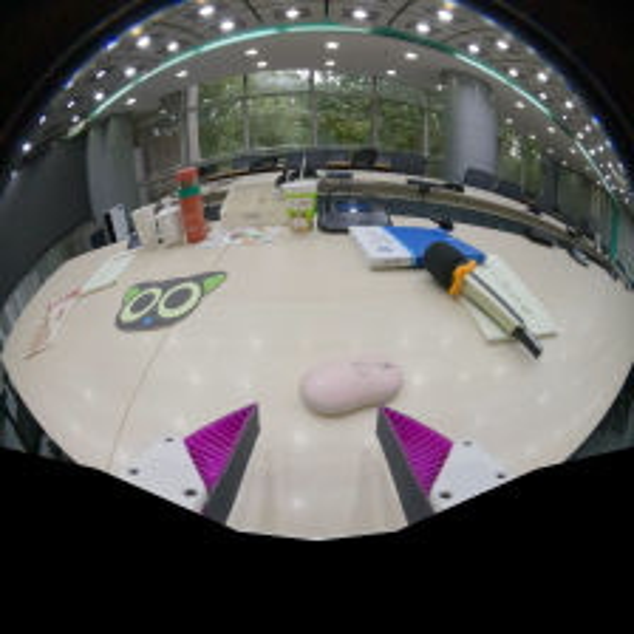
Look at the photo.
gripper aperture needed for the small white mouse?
Approximately 0.047 m.
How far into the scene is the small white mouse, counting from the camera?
Approximately 0.225 m.
